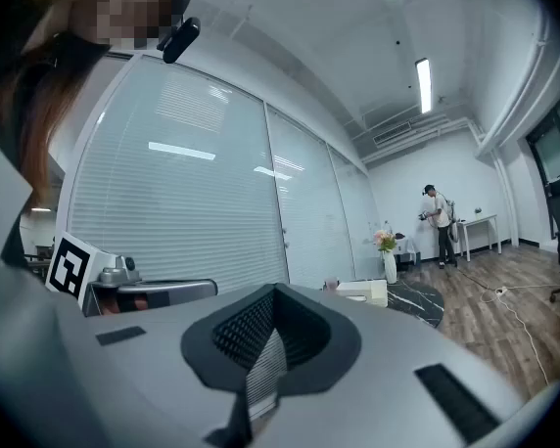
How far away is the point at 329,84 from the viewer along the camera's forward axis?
1787 mm

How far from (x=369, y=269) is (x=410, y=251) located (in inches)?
57.20

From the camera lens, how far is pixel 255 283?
782 mm

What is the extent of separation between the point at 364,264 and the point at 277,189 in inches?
70.60

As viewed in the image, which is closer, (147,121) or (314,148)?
(147,121)

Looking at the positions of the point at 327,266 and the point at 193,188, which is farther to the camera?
the point at 327,266

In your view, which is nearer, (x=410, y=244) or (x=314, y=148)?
(x=314, y=148)

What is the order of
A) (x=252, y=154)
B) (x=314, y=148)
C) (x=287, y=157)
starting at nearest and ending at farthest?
(x=252, y=154), (x=287, y=157), (x=314, y=148)

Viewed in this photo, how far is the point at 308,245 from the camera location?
114.3 cm

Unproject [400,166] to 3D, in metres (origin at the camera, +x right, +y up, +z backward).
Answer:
(2.963, 1.337, -2.887)

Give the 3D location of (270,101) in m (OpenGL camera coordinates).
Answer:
(-0.083, 1.198, -1.173)

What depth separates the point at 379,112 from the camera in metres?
2.29

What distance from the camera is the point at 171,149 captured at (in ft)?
1.91

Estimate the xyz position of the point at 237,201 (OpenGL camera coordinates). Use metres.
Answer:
(-0.237, 0.121, -0.797)

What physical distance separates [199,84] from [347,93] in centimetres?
253.4

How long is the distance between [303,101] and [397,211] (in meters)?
3.20

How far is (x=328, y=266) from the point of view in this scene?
128.9 centimetres

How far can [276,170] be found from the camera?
3.422 feet

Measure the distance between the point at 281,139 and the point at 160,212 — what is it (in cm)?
109.0

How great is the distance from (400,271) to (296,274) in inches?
127.73

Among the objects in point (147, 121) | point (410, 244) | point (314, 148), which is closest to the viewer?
point (147, 121)

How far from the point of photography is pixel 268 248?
2.899ft

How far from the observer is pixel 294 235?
3.426ft
